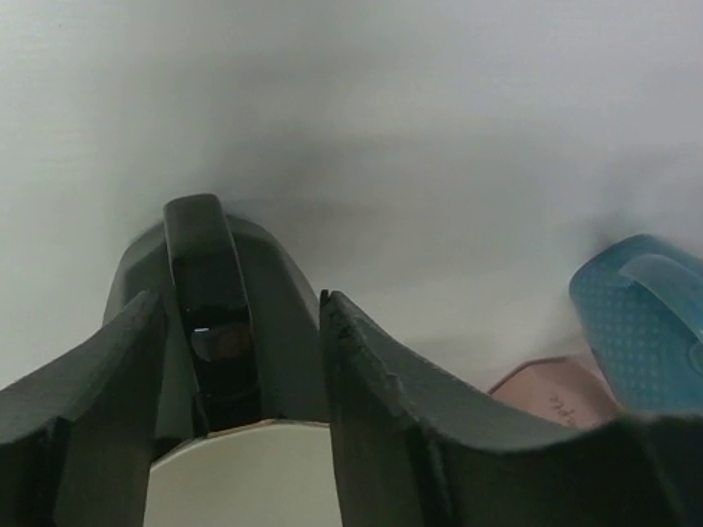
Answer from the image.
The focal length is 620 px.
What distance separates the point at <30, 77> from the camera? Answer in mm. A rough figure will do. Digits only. 179
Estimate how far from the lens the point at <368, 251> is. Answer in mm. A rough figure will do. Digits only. 277
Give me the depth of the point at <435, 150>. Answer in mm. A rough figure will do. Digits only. 254
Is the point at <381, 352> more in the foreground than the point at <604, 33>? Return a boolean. true
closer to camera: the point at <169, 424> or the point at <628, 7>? point at <169, 424>
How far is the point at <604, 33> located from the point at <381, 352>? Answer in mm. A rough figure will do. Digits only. 192
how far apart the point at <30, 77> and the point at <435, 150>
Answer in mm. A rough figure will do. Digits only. 153
